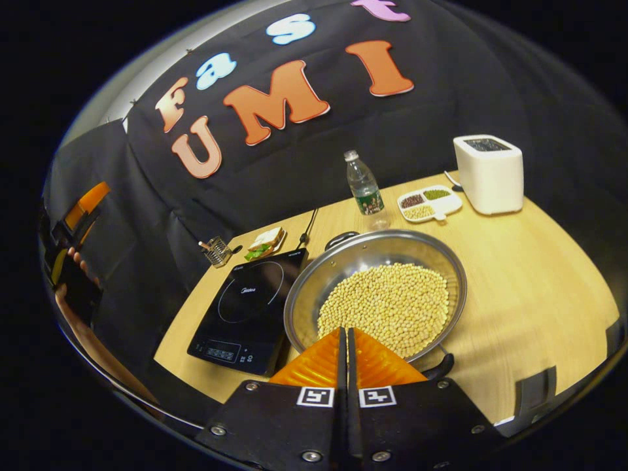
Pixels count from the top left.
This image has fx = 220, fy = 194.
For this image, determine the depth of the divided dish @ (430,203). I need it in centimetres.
46.3 centimetres
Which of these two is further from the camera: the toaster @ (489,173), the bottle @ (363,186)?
the bottle
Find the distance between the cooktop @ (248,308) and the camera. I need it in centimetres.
35.0 centimetres
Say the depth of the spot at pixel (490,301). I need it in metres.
0.195 metres
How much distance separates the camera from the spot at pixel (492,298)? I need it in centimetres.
19.7 centimetres
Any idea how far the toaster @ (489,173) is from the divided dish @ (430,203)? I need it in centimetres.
19.8 centimetres
